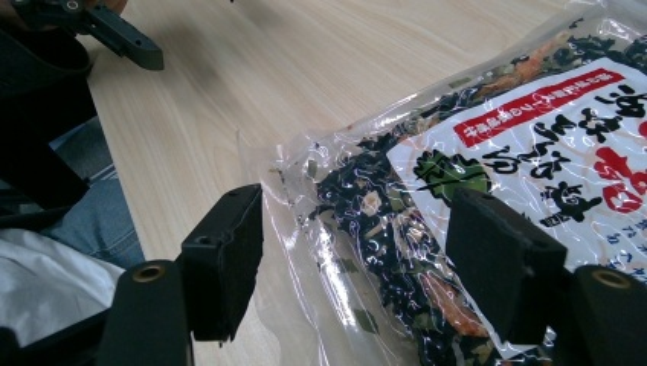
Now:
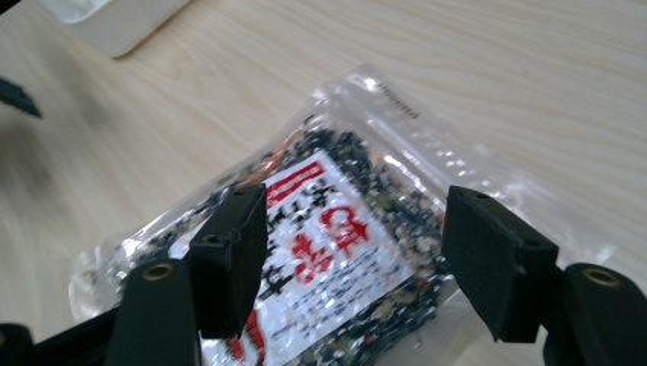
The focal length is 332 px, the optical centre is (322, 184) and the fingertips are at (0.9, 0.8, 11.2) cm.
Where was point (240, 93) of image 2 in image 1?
[453, 2]
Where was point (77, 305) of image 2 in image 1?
[268, 195]
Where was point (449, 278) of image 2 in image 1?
out of view
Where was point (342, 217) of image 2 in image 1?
out of view
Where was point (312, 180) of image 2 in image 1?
[605, 87]
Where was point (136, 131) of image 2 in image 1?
[315, 38]
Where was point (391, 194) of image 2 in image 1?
out of view
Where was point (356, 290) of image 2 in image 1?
out of view
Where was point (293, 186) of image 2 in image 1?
[576, 93]
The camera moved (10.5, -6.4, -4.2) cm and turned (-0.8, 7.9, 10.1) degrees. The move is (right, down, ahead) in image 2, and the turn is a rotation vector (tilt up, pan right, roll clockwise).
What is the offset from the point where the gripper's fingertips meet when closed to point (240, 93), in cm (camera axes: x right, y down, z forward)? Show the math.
Match in image 1: (453, 2)
Lens distortion: small
Without the rotation = (453, 2) rotated by (0.8, -7.9, -10.1) degrees = (371, -13)
Shift in x = 371 - 240 = 131 px
Pixels from centre = 371 - 322 = 49 px
Depth = (focal length * move right - pixels from centre * move ahead) / shift = (332 * 10.5 - 49 * (-4.2)) / 131 = (3486 - (-205.8)) / 131 = 3691.8 / 131 = 28.2 cm
Right of the camera = (x - centre x) * depth / focal length = (240 - 322) * 28.2 / 332 = -7.0 cm
Down from the camera = (y - centre y) * depth / focal length = (93 - 184) * 28.2 / 332 = -7.7 cm
Offset = (right, down, depth) - fingertips = (-7.0, -7.7, 28.2) - (0.9, 0.8, 11.2) = (-7.9, -8.5, 17.0) cm
If I closed now, would that point be between the fingertips? no
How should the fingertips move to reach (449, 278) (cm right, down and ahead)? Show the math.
Match in image 1: out of view, so can't triangulate
Depth by eye ≈ 17.3 cm
Right of the camera = (x - centre x) * depth / focal length = (449 - 322) * 17.3 / 332 = 6.6 cm
Down from the camera = (y - centre y) * depth / focal length = (278 - 184) * 17.3 / 332 = 4.9 cm
Offset = (right, down, depth) - fingertips = (6.6, 4.9, 17.3) - (0.9, 0.8, 11.2) = (5.7, 4.1, 6.1) cm
If I closed now, would that point be between the fingertips? no
